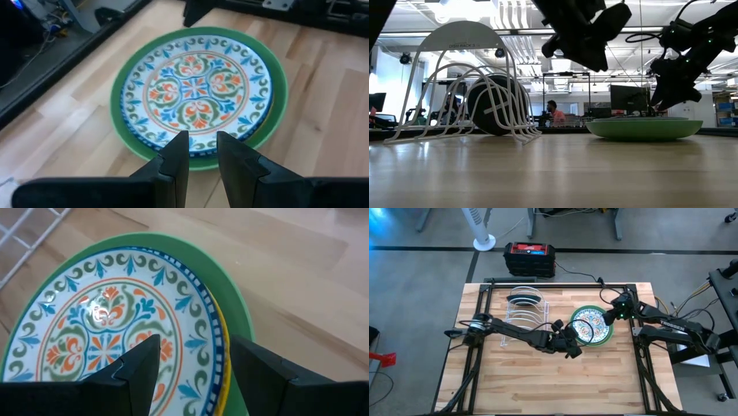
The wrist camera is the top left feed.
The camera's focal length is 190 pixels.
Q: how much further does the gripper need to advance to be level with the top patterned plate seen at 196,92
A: 6.2 inches
